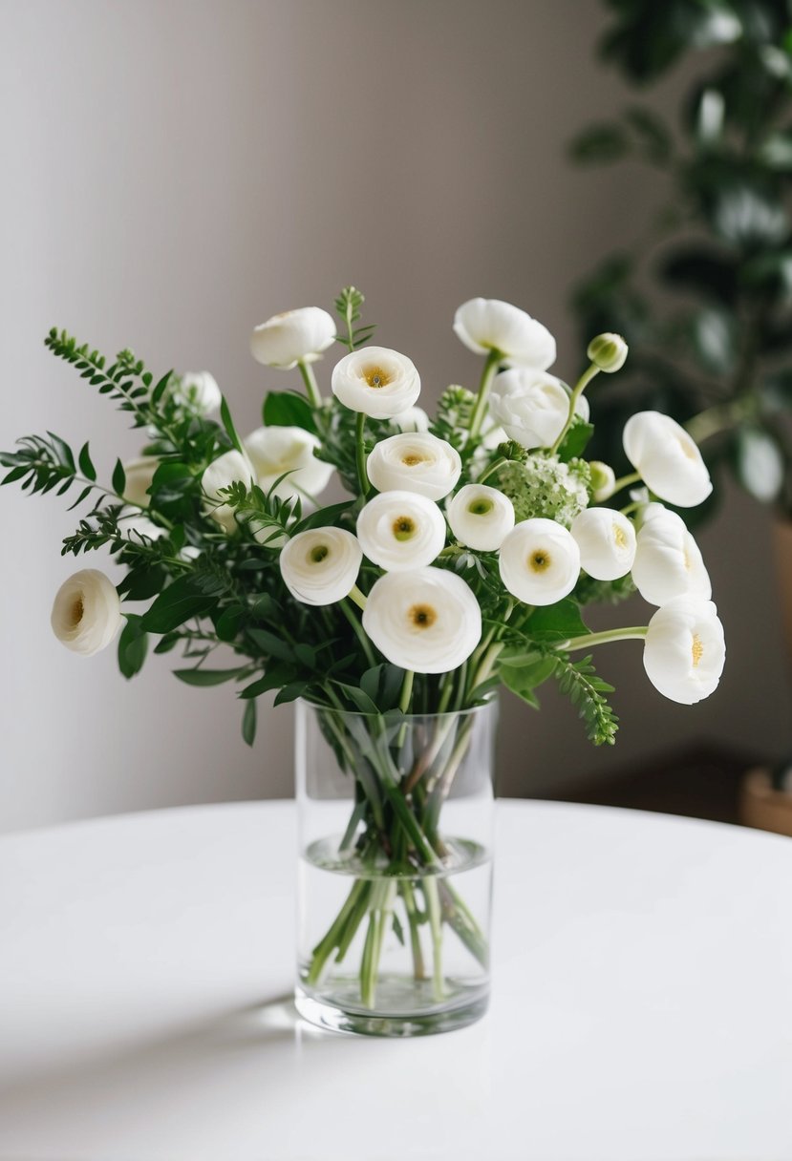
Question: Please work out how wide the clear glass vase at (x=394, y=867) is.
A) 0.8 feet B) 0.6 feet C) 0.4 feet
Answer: C

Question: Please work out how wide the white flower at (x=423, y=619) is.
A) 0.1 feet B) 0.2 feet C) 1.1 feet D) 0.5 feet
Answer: B

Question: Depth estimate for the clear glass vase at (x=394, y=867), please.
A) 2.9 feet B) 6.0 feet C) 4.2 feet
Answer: C

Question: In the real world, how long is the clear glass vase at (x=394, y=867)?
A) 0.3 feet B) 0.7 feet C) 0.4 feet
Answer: B

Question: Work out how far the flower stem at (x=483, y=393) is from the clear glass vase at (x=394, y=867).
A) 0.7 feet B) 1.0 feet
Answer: B

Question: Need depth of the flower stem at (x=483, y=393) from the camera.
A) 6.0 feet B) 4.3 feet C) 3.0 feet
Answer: B

